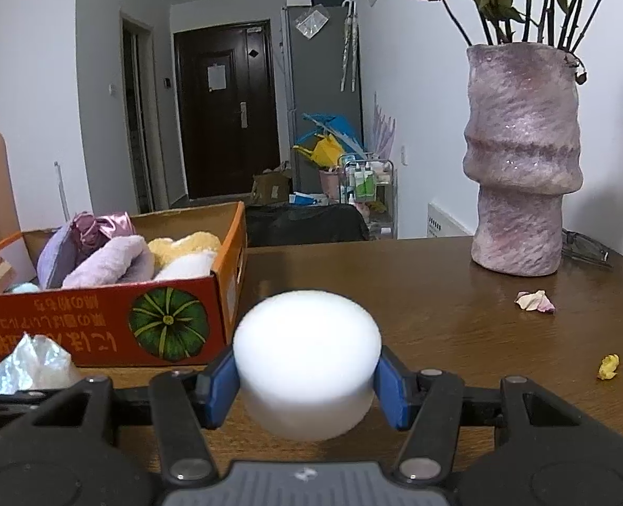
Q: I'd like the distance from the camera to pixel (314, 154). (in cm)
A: 250.5 centimeters
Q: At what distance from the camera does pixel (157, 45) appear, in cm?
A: 357.8 centimeters
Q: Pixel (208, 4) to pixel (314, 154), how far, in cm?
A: 288.6 centimeters
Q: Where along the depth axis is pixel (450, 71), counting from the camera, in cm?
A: 101.5 centimeters
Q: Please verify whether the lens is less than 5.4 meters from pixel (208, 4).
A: yep
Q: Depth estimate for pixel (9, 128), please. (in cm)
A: 217.7 centimeters
